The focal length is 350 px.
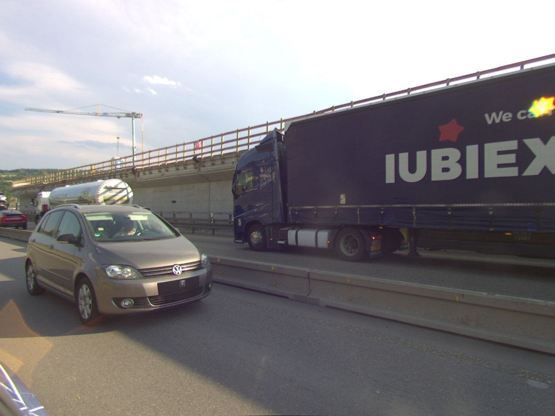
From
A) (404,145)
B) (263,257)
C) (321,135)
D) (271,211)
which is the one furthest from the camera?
(271,211)

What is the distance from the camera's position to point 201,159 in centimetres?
2476

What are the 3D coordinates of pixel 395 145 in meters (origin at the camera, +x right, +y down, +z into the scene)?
(2.86, -1.47, 8.32)

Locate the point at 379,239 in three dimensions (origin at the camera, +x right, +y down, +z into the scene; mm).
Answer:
(2576, 774, 8671)

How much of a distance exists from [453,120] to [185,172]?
2179 centimetres

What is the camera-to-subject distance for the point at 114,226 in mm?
7087

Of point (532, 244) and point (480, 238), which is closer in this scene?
point (532, 244)

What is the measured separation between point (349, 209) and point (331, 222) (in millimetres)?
635

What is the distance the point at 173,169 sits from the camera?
27627 mm

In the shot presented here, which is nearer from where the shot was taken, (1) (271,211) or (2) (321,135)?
(2) (321,135)

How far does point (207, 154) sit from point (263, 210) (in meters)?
14.2

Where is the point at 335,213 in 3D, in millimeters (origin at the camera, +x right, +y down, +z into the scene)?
(1599, 133, 9503)

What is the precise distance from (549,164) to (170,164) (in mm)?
25513

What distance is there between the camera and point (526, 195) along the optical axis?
21.7 feet

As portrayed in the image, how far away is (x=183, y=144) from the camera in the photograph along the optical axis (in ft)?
86.2

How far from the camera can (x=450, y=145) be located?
7.49 meters

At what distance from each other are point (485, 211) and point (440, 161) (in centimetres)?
141

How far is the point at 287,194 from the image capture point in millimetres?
10675

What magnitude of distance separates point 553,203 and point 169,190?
27.5 m

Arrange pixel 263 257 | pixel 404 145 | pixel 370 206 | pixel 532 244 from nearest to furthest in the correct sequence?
pixel 532 244 < pixel 404 145 < pixel 370 206 < pixel 263 257

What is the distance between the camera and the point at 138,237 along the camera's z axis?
5.93 meters

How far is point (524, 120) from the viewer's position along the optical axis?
660 centimetres

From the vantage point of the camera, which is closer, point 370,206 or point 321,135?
point 370,206
